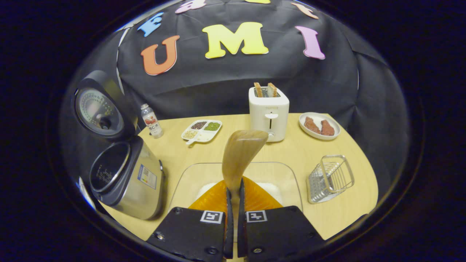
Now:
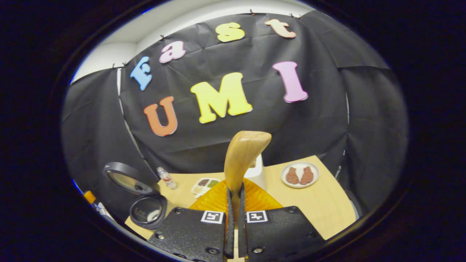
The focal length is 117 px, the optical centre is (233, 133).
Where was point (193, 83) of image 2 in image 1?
[206, 25]
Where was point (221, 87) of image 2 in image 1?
[237, 30]
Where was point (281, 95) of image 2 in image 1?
[301, 49]
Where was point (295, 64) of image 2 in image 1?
[316, 32]
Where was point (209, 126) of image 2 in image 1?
[215, 62]
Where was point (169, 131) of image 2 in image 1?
[164, 69]
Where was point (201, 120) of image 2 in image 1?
[207, 56]
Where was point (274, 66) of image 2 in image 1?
[296, 27]
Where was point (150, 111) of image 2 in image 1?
[147, 52]
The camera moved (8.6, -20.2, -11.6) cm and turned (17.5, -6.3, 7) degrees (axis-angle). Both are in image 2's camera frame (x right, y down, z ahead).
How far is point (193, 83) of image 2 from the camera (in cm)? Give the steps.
In image 1: (206, 25)
Lens distortion: too large to triangulate
Depth by eye ≈ 71.7 cm
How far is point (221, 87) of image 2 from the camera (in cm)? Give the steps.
In image 1: (237, 30)
Lens distortion: too large to triangulate
Depth by eye ≈ 71.7 cm
